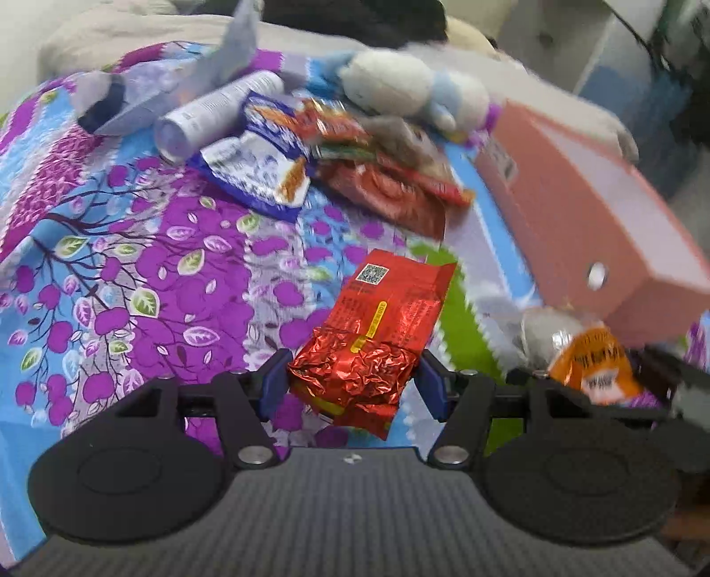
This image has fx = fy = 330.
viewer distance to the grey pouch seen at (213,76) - 297 mm
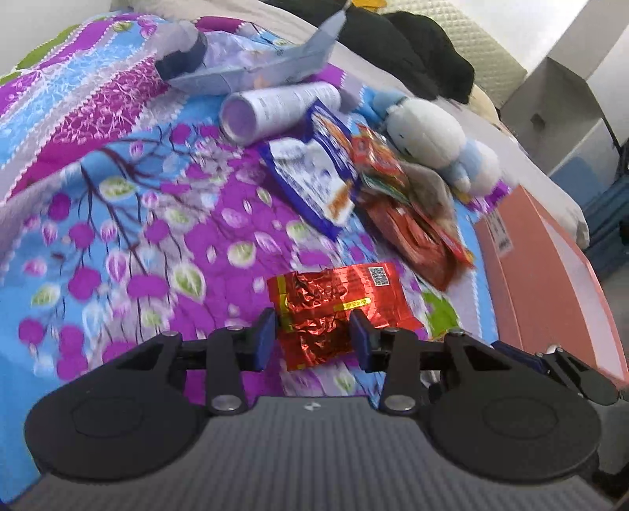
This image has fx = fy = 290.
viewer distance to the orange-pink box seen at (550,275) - 264 mm
